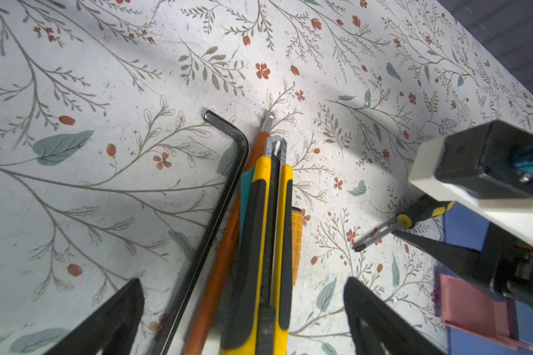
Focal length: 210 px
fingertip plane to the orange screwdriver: 38 millimetres
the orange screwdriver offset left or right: 17 millimetres to the left
